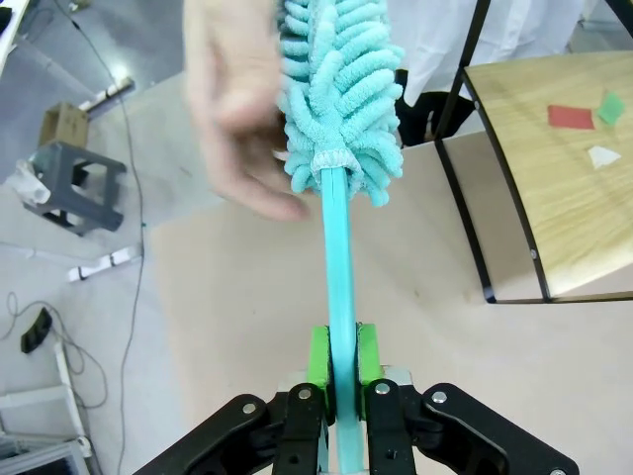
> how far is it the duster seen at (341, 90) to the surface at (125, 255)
Best guess: 1562mm.
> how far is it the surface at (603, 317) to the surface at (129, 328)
Best guess: 1623mm.
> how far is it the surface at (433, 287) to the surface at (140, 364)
Best guess: 1412mm.
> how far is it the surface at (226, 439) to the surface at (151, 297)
Best guess: 1504mm.
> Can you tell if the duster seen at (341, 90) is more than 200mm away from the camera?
no
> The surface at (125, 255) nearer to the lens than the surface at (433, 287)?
no
